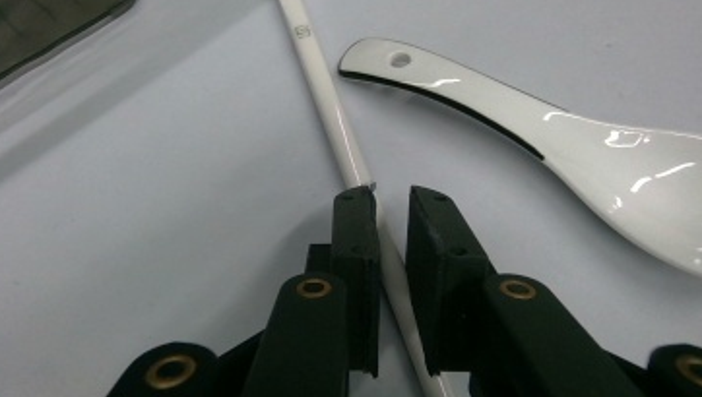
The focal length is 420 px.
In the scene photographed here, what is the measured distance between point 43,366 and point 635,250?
0.16m

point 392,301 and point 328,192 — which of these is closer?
point 392,301

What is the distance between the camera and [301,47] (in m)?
0.14

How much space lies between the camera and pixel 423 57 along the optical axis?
0.13m

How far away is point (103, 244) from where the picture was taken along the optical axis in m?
0.11

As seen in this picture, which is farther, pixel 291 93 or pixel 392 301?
pixel 291 93

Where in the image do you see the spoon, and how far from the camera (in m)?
(623, 169), 0.103 m

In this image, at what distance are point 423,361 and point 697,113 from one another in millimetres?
122

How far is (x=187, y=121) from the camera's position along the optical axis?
0.425ft

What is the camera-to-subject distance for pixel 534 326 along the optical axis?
0.06 metres

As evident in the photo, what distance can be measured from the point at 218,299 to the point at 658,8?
0.18m

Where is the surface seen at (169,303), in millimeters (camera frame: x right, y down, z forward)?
(-47, 27, 109)

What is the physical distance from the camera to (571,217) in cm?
12.1

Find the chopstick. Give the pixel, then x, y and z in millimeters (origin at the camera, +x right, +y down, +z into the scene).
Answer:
[324, 99], at (-8, -31, 132)

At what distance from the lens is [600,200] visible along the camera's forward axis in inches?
3.99

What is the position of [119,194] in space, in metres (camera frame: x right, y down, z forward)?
(-0.066, -0.001, 0.120)

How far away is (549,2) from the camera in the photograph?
15.2 centimetres

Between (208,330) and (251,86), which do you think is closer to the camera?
(208,330)

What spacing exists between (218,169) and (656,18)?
0.533 feet
